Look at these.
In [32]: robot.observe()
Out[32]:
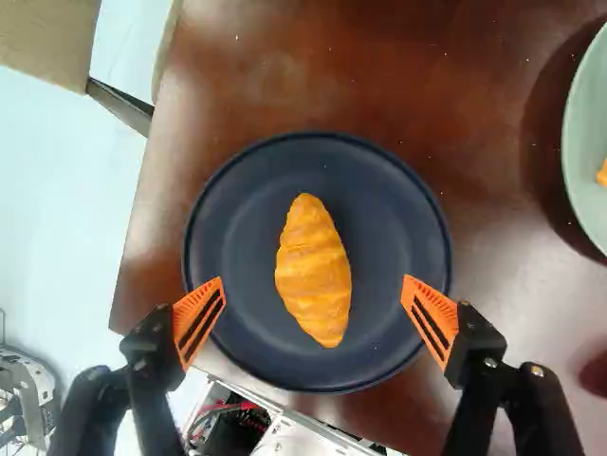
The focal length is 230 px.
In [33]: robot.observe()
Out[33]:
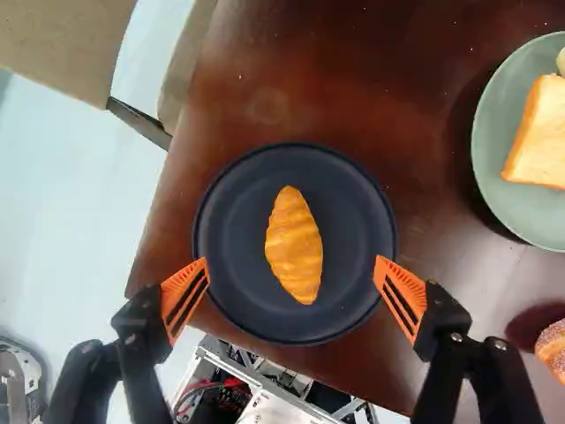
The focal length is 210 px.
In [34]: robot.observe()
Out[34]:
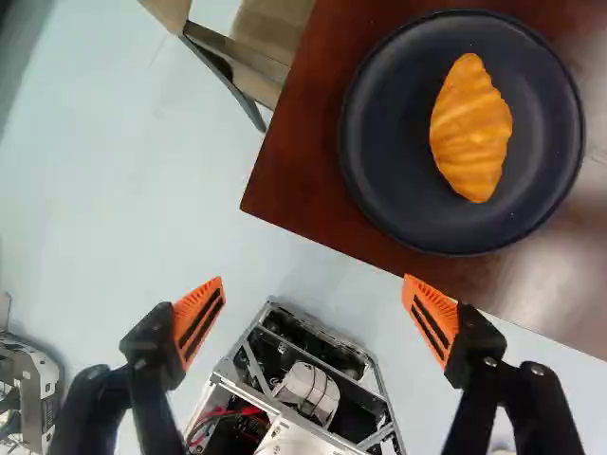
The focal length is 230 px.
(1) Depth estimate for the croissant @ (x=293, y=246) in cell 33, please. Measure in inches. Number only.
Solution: 9.1
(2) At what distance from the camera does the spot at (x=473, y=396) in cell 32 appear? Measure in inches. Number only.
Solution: 3.6
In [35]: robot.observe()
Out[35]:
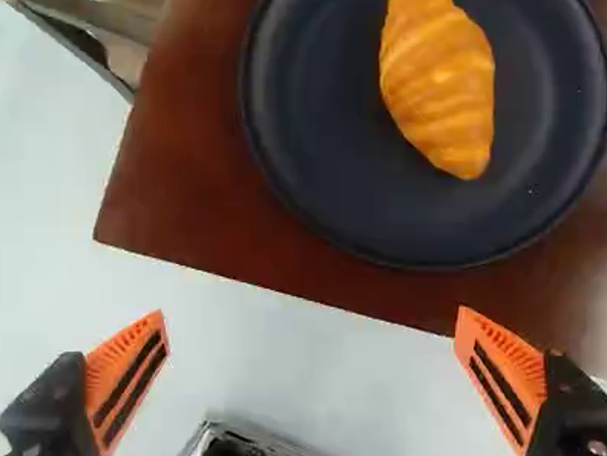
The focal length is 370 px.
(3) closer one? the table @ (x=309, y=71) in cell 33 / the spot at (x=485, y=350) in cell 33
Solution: spot at (x=485, y=350) in cell 33
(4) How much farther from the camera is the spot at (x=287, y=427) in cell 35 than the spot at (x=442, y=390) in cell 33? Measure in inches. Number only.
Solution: 32.1
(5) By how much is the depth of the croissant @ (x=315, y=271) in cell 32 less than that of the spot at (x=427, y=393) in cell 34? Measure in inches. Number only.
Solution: 33.3
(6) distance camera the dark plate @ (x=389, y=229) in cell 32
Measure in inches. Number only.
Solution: 8.3
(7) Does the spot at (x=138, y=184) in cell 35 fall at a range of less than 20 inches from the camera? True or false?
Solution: true
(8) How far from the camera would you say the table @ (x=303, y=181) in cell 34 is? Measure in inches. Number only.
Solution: 10.5
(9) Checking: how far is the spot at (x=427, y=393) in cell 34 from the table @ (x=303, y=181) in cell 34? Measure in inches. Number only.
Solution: 48.1
